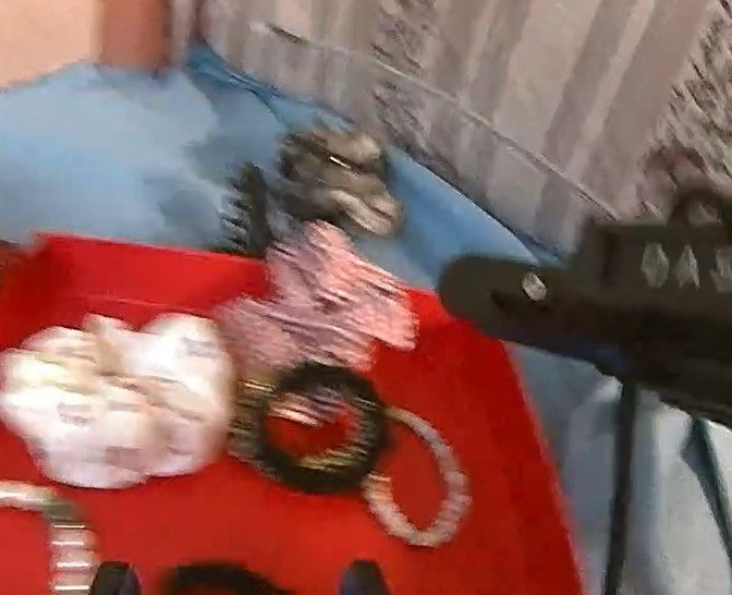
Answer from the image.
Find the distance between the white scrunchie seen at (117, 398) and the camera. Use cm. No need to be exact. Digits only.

22

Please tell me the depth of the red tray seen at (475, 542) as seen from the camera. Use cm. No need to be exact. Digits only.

25

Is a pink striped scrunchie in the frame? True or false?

true

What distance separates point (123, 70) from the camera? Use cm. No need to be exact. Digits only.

63

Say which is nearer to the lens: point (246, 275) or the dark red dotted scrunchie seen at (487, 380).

no dark red dotted scrunchie in this image

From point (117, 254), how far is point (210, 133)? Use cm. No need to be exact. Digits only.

25

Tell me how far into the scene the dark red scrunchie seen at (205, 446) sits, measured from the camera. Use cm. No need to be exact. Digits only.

not in view

